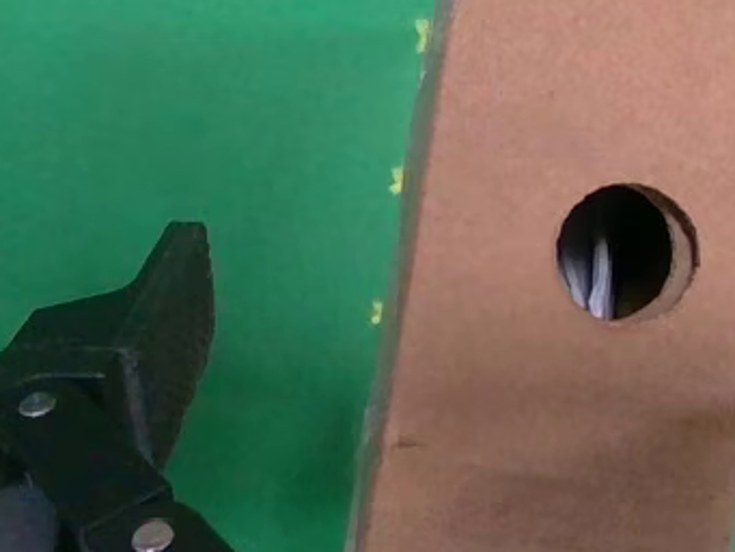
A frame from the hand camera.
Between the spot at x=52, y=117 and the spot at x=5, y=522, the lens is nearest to the spot at x=5, y=522.
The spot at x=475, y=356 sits 6 inches from the camera.
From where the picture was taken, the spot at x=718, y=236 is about 6 inches away.
